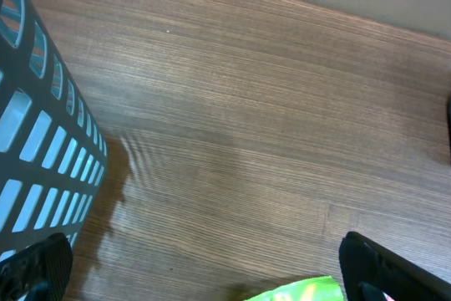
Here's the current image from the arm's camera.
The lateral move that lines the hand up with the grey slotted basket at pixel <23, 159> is 9.4 cm to the left.
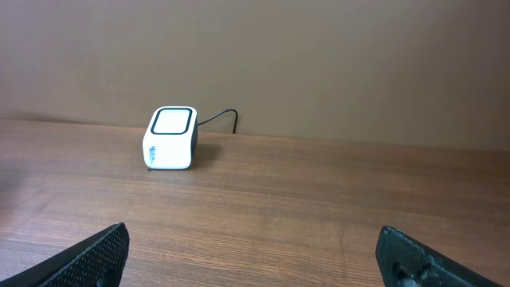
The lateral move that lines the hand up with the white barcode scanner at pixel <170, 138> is 15.4 cm to the left.
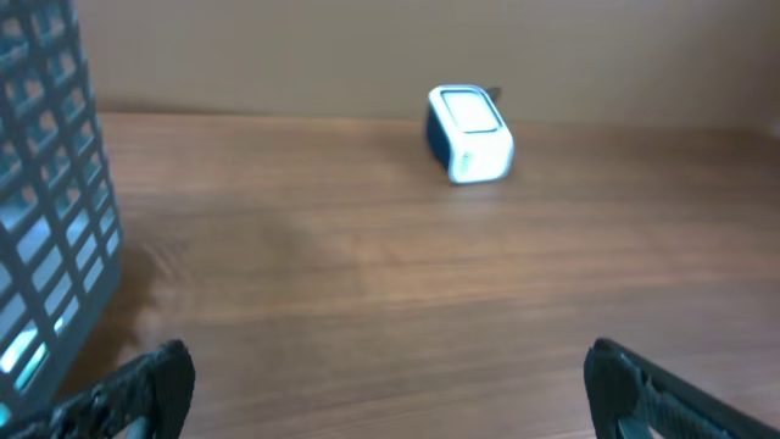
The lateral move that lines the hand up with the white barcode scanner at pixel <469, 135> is 10.1 cm to the right.
